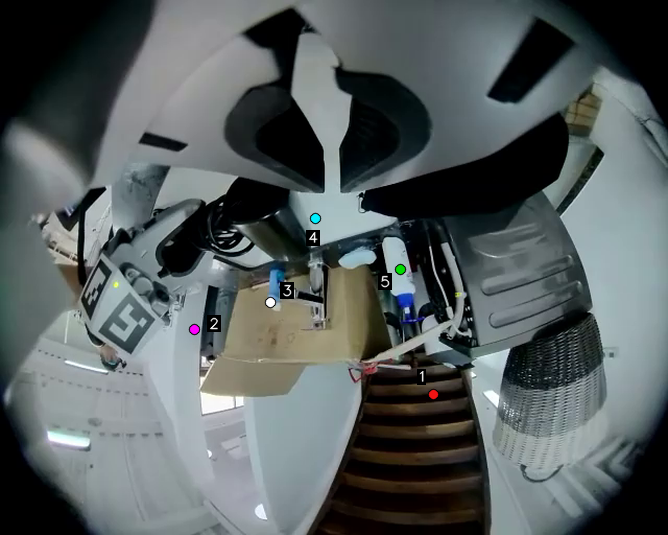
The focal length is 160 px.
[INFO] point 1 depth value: 135 cm.
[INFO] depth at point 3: 43 cm.
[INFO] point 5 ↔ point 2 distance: 172 cm.
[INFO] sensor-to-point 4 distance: 39 cm.
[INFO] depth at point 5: 28 cm.
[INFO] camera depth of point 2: 113 cm.
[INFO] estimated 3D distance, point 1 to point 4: 223 cm.
